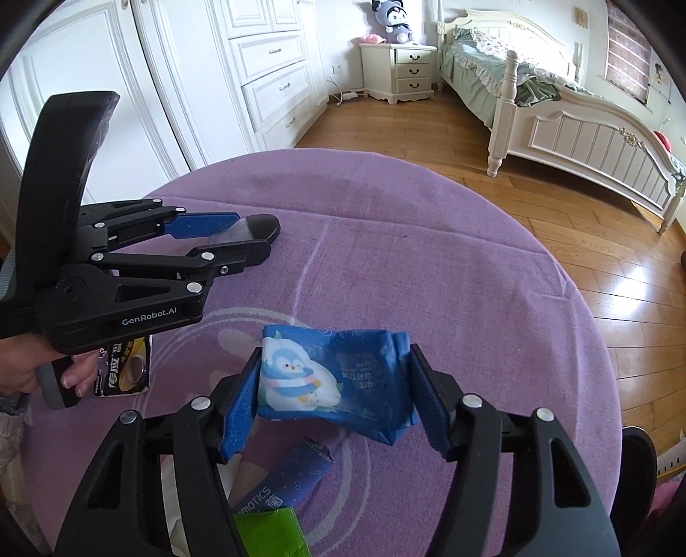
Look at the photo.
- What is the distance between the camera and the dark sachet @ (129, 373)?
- 0.136 m.
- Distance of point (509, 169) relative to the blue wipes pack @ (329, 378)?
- 1.646 m.
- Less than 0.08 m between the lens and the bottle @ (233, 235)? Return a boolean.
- False
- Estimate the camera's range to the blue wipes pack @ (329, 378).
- 0.104 m.
